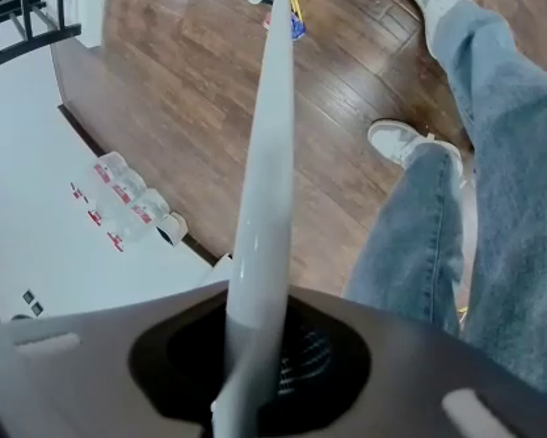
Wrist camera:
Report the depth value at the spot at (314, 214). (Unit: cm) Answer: 83.8 centimetres
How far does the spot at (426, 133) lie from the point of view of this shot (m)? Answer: 0.426 metres
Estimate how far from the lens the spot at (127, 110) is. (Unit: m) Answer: 0.914 metres
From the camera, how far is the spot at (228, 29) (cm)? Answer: 41.8 centimetres
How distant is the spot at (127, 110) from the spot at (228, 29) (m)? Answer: 0.921 metres
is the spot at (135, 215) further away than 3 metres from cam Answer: nope
